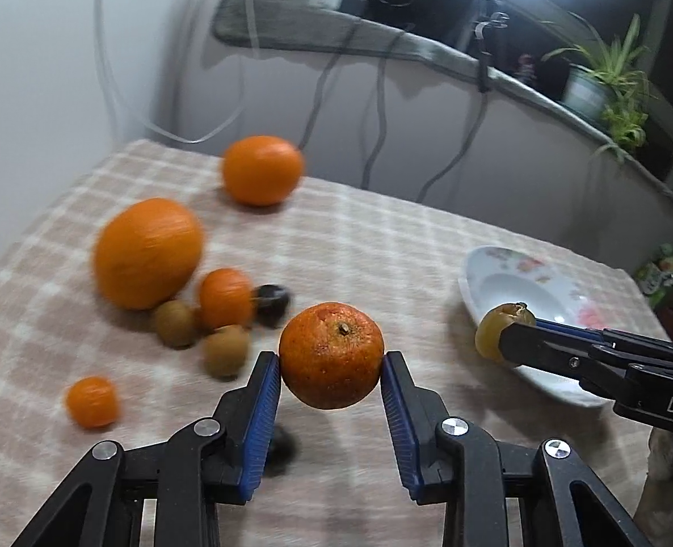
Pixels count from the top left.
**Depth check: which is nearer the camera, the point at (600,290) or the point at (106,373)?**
point at (106,373)

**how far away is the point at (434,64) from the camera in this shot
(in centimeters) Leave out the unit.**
44.0

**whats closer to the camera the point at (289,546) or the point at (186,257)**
point at (289,546)

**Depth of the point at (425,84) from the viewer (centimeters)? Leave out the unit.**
47.1

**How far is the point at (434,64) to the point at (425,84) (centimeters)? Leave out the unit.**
3.9

